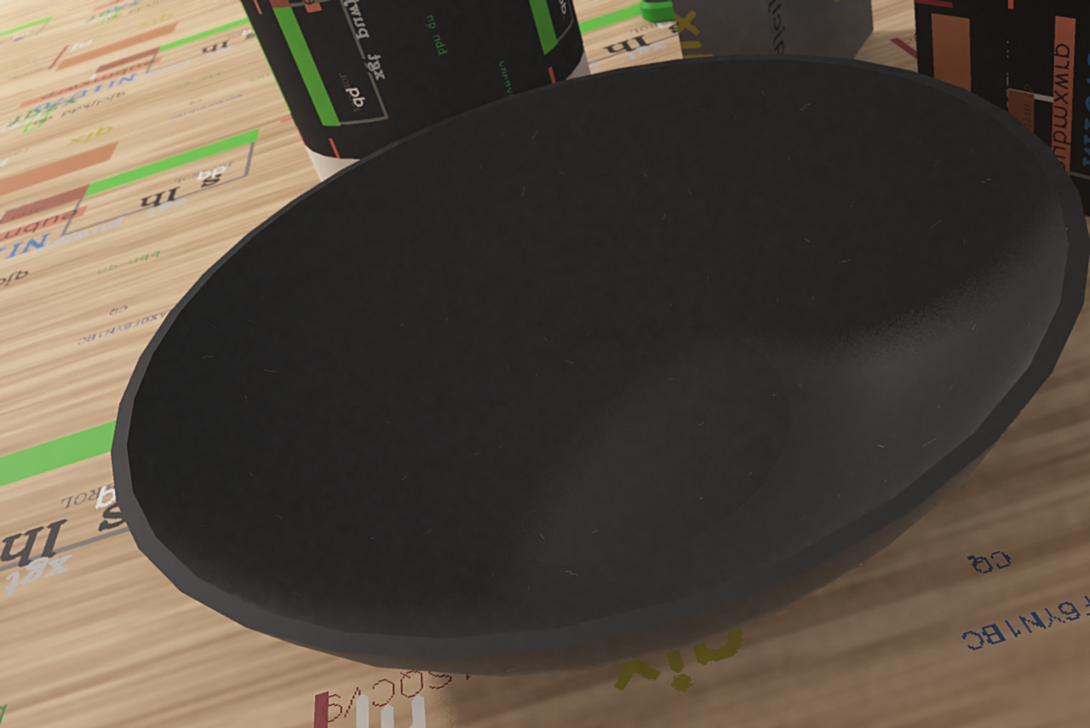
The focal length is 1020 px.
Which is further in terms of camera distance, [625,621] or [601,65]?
[601,65]

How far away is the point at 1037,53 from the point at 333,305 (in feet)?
0.554

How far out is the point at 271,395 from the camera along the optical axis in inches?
8.74

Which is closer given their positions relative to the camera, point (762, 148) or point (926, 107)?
point (926, 107)

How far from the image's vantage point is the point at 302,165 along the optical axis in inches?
15.38

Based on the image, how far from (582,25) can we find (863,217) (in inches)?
9.60

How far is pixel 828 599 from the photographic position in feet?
0.565

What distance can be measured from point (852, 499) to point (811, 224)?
80 mm

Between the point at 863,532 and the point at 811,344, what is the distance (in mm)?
101

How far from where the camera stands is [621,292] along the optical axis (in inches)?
9.93

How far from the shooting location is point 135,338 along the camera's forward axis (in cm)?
31.6

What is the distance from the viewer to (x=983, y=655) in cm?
15.7

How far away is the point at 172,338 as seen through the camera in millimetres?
211

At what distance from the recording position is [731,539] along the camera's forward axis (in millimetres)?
182

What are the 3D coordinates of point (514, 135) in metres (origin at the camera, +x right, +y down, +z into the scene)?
(-0.008, -0.059, 0.261)

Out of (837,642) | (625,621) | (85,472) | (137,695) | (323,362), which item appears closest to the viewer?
(625,621)

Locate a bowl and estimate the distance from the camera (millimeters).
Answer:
(603, 364), 234 millimeters

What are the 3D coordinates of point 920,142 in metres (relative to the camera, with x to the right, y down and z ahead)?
(0.077, -0.045, 0.209)
